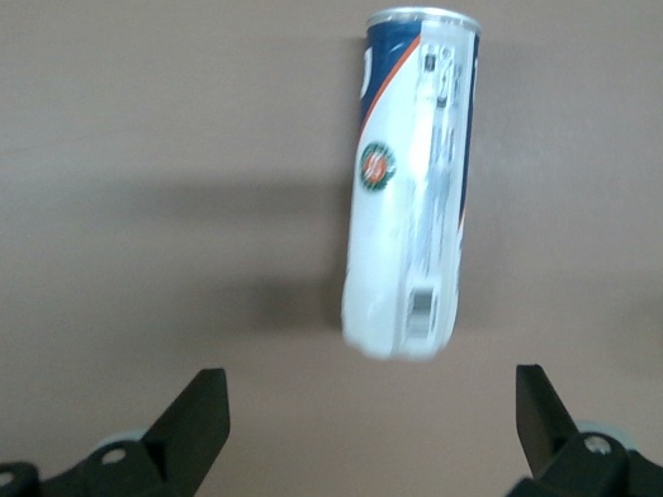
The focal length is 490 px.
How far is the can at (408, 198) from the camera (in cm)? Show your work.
Physical size ~ 20.7 cm
Endpoints: (395, 358), (424, 8)
Apparent size = sqrt((424 - 395)**2 + (358 - 8)**2) = 351 px
Depth = focal length * physical size / apparent size = 490 * 20.7 / 351 = 28.9 cm
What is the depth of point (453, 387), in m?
0.368
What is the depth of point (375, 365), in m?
0.365
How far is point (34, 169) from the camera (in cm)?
34.6
